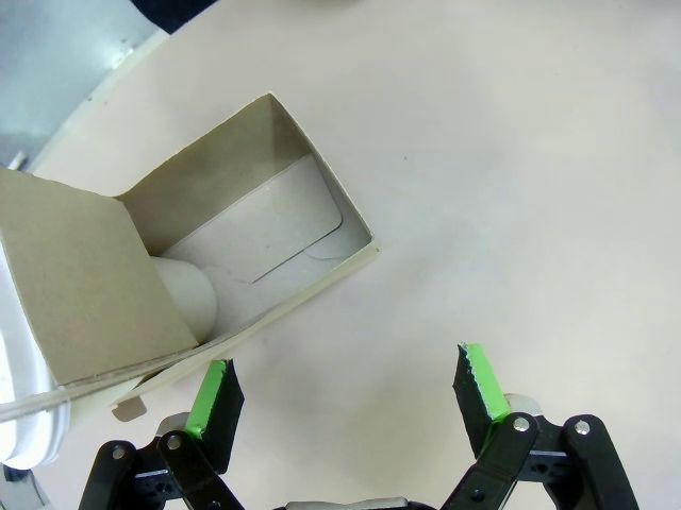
Range to the brown cardboard carrier located at (261, 230)?
[a] 8.8 cm
[b] 15.0 cm
[c] 5.2 cm
[d] 25.5 cm
Answer: [d]
Which is more close to camera, the white cylinder located at (188, 295) or the surface at (126, 355)?
[a] the white cylinder located at (188, 295)
[b] the surface at (126, 355)
Answer: [b]
From the camera, how far is the surface at (647, 325)?
[a] 21.0 cm
[b] 42.3 cm
[c] 85.2 cm
Answer: [a]
What's the camera's distance to the surface at (250, 380)?
[a] 25.0 cm
[b] 194.7 cm
[c] 49.6 cm
[d] 98.3 cm
Answer: [a]
Distance from the brown cardboard carrier located at (261, 230) to the surface at (126, 355)?
[a] 15.1 cm
[b] 24.6 cm
[c] 9.2 cm
Answer: [a]
Find the depth of the surface at (534, 209).
[a] 15.0 cm
[b] 22.9 cm
[c] 9.9 cm
[d] 6.5 cm
Answer: [b]
Say the depth of the surface at (609, 386).
[a] 21.3 cm
[b] 10.1 cm
Answer: [a]
